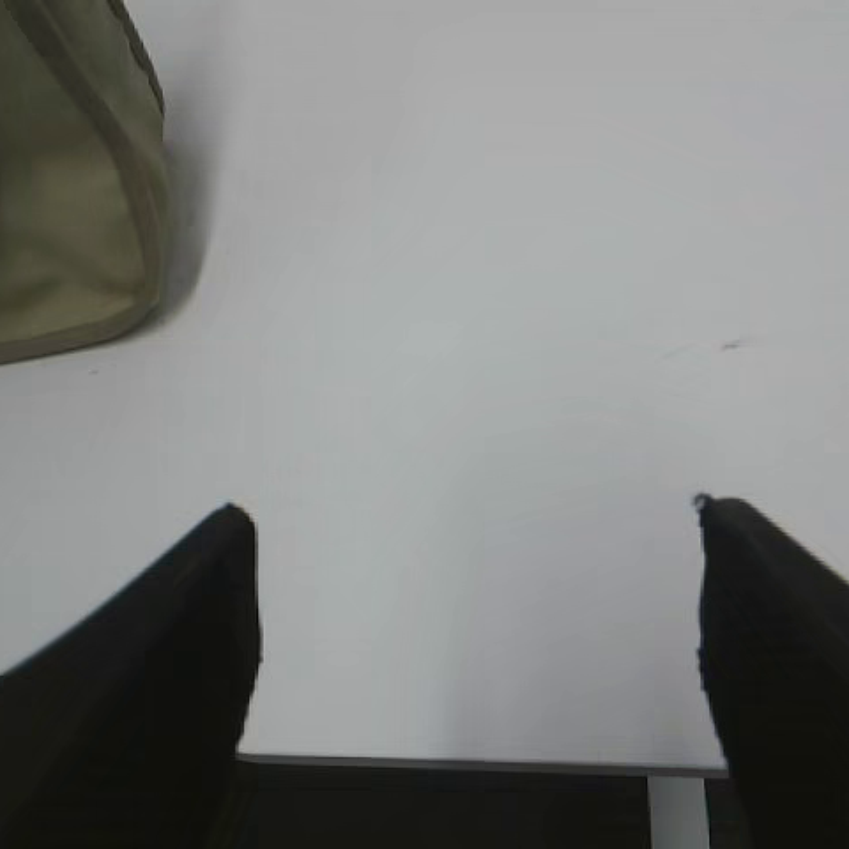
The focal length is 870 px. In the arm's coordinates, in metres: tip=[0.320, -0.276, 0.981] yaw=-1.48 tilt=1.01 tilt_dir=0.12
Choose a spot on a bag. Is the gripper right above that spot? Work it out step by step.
Bag: pixel (25, 197)
Where the gripper would land: (506, 805)
Offset right in the picture ≈ -0.196 m
Offset up in the picture ≈ 0.233 m
Picture right, in the arm's axes = (cos(yaw), sin(yaw)) = (cos(-1.48), sin(-1.48)) = (0.091, -0.996)
Picture up, in the arm's axes = (-sin(yaw), cos(yaw)) = (0.996, 0.091)
Move = offset right × picture right + offset up × picture up = -0.196 × (0.091, -0.996) + 0.233 × (0.996, 0.091) = (0.214, 0.216) m
Goal = tip + move = (0.320, -0.276) + (0.214, 0.216) = (0.534, -0.060) m
Distance to move = √(0.214² + 0.216²) = 0.304 m
Lined up (within 0.02 m)? 0.304 ≥ 0.02, so no
